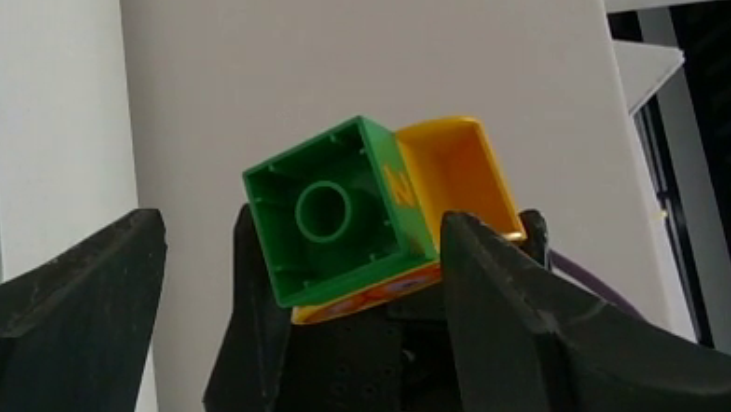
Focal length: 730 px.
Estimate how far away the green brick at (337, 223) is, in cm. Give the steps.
Actual size: about 3.4 cm
Endpoints: (307, 141), (361, 288)
Apparent size = sqrt((361 - 307)^2 + (288 - 141)^2) = 157 px
Depth = focal length * actual size / apparent size = 730 * 3.4 / 157 = 15.8 cm
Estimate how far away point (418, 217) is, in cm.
16.4
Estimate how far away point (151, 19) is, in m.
0.847
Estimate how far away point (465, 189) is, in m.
0.183
